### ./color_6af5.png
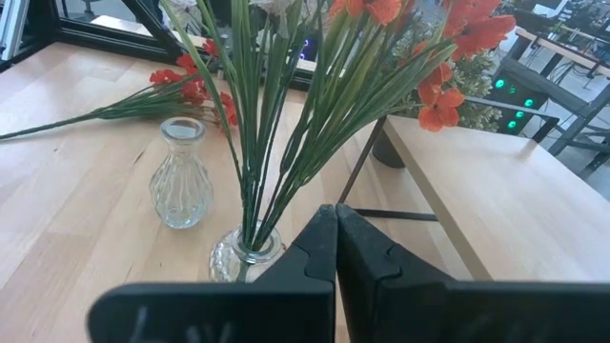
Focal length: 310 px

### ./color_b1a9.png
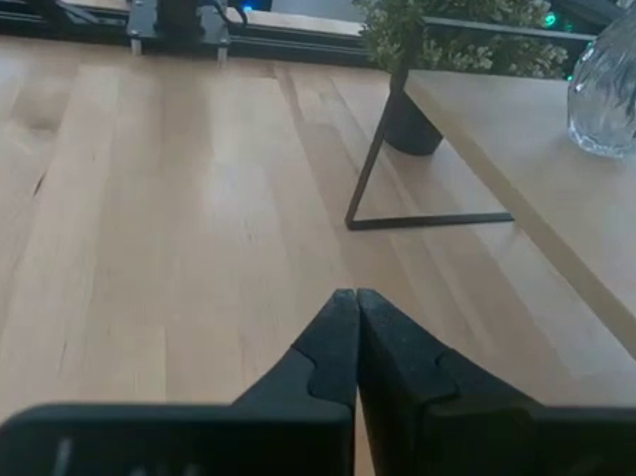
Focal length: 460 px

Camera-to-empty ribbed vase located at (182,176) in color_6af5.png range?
12.0 in
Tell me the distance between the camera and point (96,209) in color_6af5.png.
12.3 in
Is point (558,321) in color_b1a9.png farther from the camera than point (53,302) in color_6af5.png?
Yes
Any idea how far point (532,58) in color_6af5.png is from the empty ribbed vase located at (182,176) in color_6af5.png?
161.3 in
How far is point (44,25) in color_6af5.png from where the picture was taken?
20.6 in
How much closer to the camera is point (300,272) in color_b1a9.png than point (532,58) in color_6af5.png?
114.8 in
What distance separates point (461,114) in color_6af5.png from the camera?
15.3 in
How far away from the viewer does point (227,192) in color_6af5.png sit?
14.8 in
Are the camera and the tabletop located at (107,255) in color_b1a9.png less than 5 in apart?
No
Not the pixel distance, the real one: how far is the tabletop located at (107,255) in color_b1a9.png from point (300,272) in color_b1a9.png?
5.6 in
